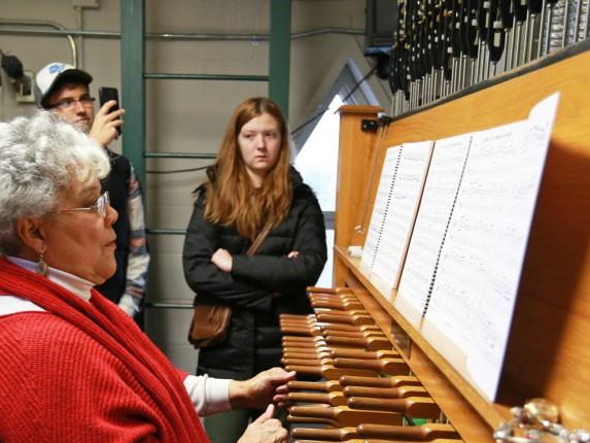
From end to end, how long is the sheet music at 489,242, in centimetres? 31.7 cm
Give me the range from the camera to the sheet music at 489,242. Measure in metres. 0.997 m
